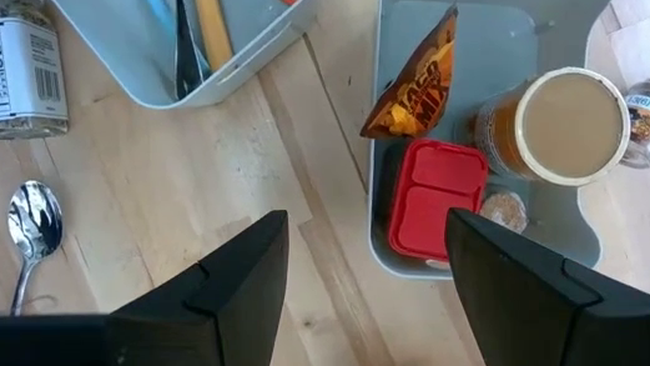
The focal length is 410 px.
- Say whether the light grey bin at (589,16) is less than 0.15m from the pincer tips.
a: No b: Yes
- a
